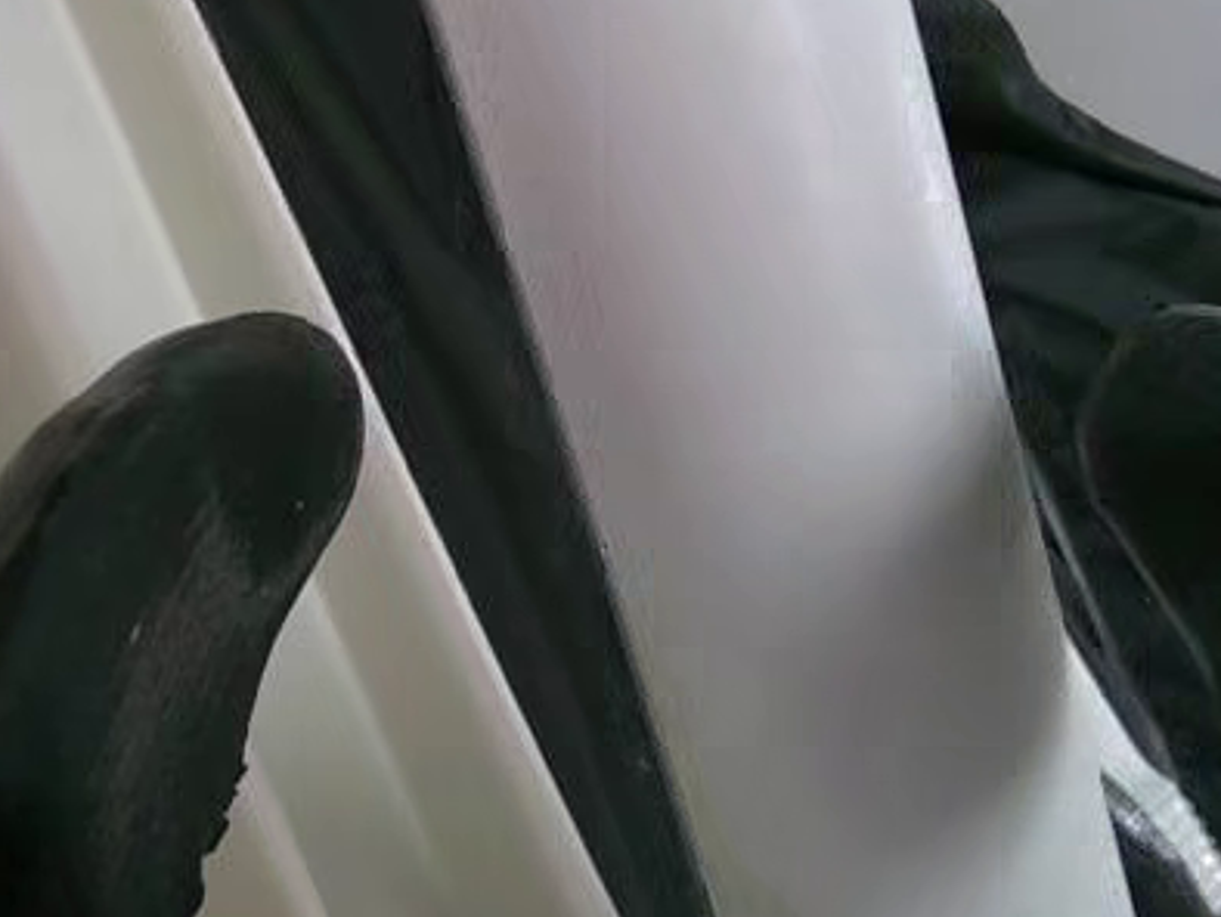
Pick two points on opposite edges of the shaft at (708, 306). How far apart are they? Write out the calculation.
Real span ~ 3.1 cm
Endpoints: (543, 358), (960, 229)
Span in the image = sqrt((960 - 543)**2 + (358 - 229)**2) = 436 px
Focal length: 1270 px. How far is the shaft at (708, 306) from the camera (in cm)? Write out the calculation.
Depth = focal length * real span / span in the image = 1270 * 3.1 / 436 = 9.0 cm
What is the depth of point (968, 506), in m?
0.088
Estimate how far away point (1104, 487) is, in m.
0.084
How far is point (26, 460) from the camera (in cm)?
7.4
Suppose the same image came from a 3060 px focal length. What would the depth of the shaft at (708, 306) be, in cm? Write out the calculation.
Depth = focal length * real span / span in the image = 3060 * 3.1 / 436 = 21.8 cm
